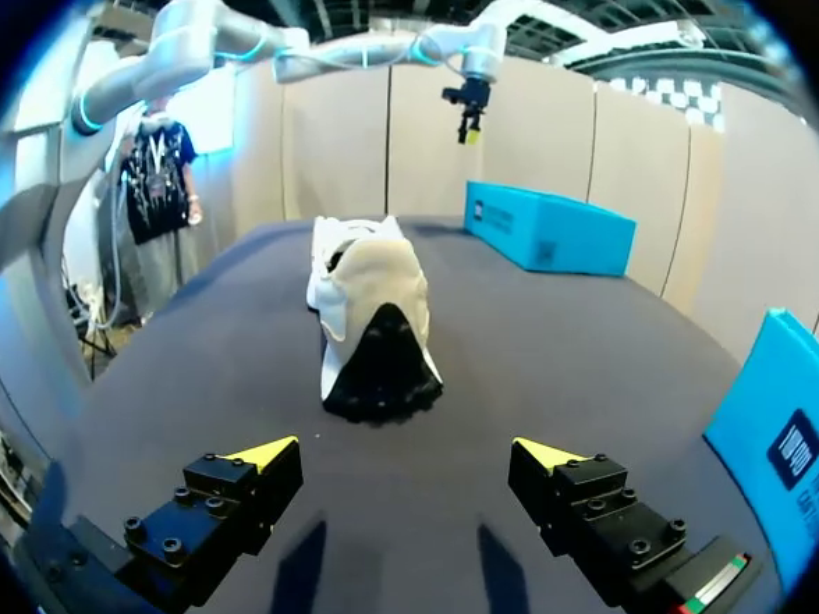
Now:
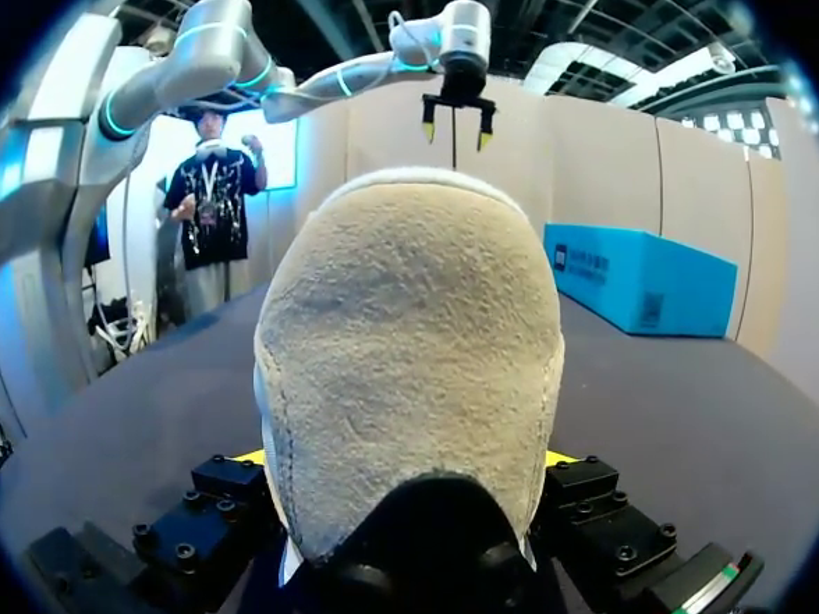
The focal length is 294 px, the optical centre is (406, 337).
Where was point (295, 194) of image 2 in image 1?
[234, 155]
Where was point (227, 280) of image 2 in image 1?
[177, 249]
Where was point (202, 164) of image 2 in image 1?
[150, 137]
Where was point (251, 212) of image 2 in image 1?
[191, 178]
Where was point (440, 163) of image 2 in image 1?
[375, 119]
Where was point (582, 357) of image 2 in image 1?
[483, 286]
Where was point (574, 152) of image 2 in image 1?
[507, 108]
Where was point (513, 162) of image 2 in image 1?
[446, 116]
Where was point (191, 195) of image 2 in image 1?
[138, 168]
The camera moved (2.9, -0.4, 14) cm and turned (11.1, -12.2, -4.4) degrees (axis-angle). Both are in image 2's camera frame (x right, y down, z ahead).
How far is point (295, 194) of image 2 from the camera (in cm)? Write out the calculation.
Match in image 1: (234, 155)
Lens distortion: too large to triangulate
Depth by eye ≈ 176.9 cm
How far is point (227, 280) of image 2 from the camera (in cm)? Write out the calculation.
Match in image 1: (177, 249)
Lens distortion: too large to triangulate
Depth by eye ≈ 129.6 cm
